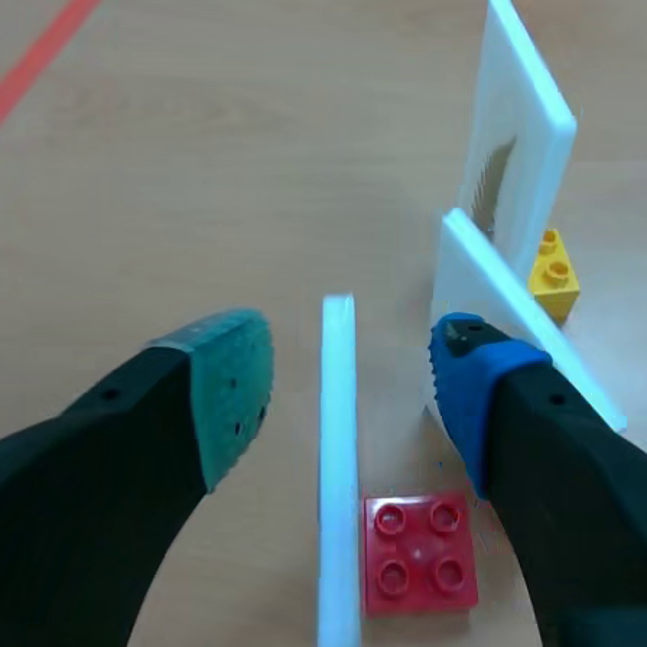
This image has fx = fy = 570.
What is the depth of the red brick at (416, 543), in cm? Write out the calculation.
Physical size ≈ 3.4 cm
Opposite edges: (413, 496), (421, 613)
Size in the image = sqrt((421 - 413)^2 + (613 - 496)^2) = 117 px
Distance = focal length * physical size / size in the image = 570 * 3.4 / 117 = 16.6 cm
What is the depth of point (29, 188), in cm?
28.5
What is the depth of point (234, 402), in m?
0.11
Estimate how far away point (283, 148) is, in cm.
30.0
